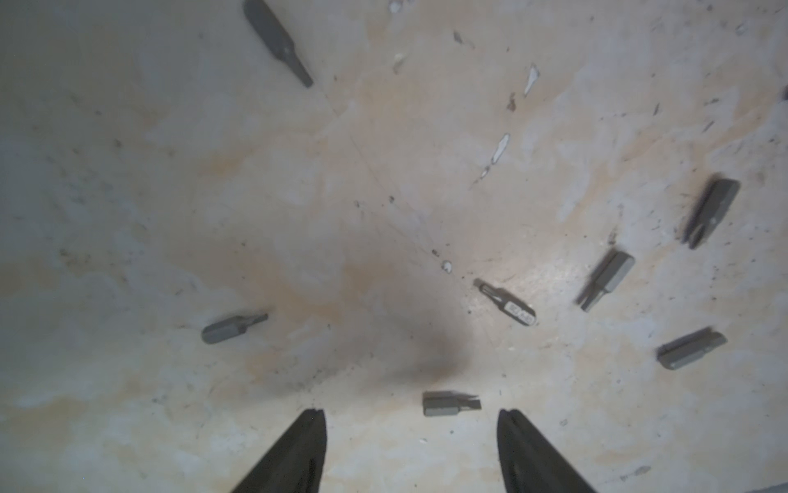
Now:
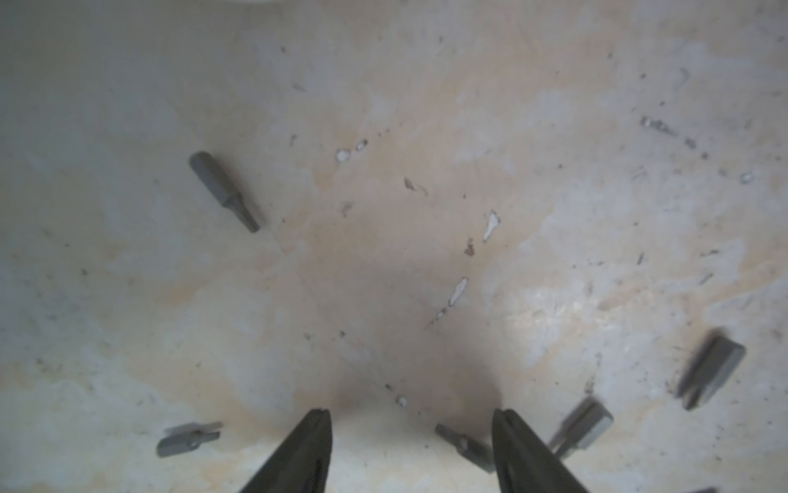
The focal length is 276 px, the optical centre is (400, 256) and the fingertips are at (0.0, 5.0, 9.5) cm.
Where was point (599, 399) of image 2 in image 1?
[620, 249]
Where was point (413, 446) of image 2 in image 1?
[457, 313]
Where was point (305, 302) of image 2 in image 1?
[355, 167]
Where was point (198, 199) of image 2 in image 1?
[248, 56]
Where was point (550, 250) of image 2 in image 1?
[582, 103]
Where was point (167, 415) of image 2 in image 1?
[209, 303]
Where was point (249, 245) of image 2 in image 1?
[299, 107]
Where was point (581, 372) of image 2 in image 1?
[605, 224]
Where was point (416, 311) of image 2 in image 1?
[462, 171]
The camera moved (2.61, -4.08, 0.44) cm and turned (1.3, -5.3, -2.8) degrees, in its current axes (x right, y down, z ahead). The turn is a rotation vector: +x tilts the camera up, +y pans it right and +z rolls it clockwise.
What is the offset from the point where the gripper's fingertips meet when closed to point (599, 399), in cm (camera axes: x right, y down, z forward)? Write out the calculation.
In image 1: (620, 249)
Lens distortion: small
Without the rotation = (620, 249) rotated by (-1.3, 5.3, 2.8) degrees = (665, 267)
Shift in y = 267 - 399 = -132 px
Pixels from centre = 267 - 256 = 11 px
Depth = (focal length · move down - pixels from centre · move ahead) / shift = (276 · (-4.08) - 11 · 0.44) / (-132) = (-1126.08 - 4.84) / (-132) = -1130.92 / (-132) = 8.6 cm
Right of the camera ≈ 6.2 cm
Down from the camera ≈ 4.2 cm
From the fingertips = (right, down, depth) - fingertips = (6.2, 4.2, 8.6) - (0.0, 5.0, 9.5) = (6.2, -0.8, -0.9) cm
Between the fingers? no
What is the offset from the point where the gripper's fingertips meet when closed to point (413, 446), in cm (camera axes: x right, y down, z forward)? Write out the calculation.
In image 1: (457, 313)
Lens distortion: small
Without the rotation = (457, 313) rotated by (-1.3, 5.3, 2.8) degrees = (481, 324)
Shift in y = 324 - 446 = -122 px
Pixels from centre = 324 - 256 = 68 px
Depth = (focal length · move down - pixels from centre · move ahead) / shift = (276 · (-4.08) - 68 · 0.44) / (-122) = (-1126.08 - 29.92) / (-122) = -1156 / (-122) = 9.5 cm
Right of the camera ≈ 0.5 cm
Down from the camera ≈ 6.1 cm
From the fingertips = (right, down, depth) - fingertips = (0.5, 6.1, 9.5) - (0.0, 5.0, 9.5) = (0.5, 1.1, 0.0) cm
Between the fingers? yes
